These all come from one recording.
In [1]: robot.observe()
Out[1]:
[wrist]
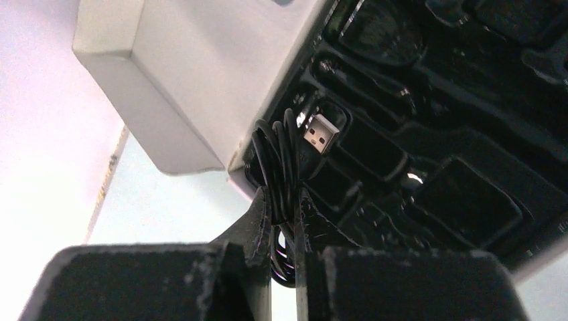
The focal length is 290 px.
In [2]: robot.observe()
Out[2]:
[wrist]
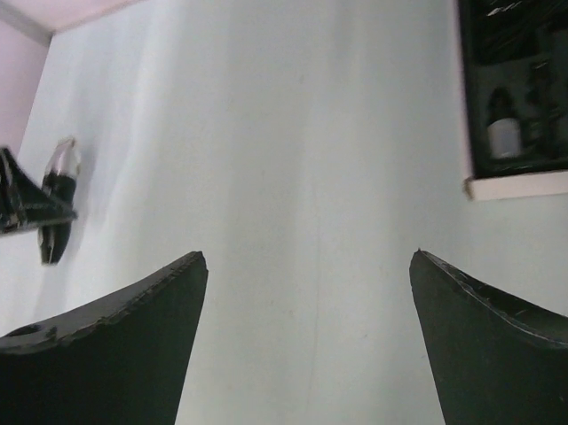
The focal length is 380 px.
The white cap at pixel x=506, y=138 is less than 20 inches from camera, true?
yes

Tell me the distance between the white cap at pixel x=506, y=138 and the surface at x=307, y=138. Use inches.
~8.4 inches

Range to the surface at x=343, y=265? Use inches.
~14.9 inches

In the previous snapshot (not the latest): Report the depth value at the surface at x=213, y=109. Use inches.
~10.4 inches

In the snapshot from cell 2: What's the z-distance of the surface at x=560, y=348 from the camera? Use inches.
~2.3 inches

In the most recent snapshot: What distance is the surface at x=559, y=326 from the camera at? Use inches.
~2.8 inches

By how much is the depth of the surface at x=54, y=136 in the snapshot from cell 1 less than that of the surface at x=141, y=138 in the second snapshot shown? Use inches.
8.9 inches

